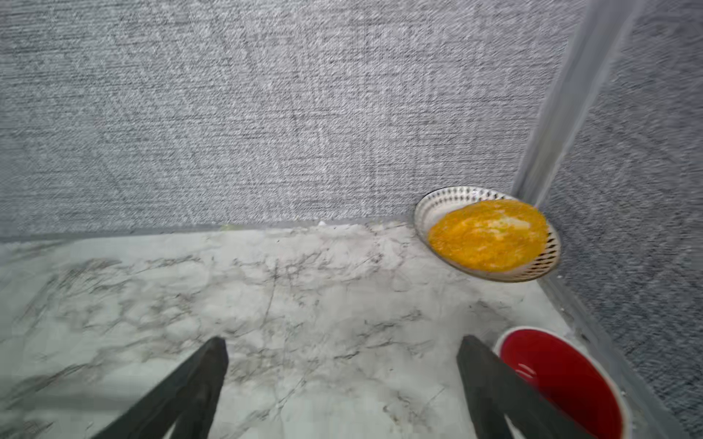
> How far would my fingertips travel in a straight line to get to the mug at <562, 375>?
24.8 cm
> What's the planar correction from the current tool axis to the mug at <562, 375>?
right by 19.6 cm / down by 13.1 cm
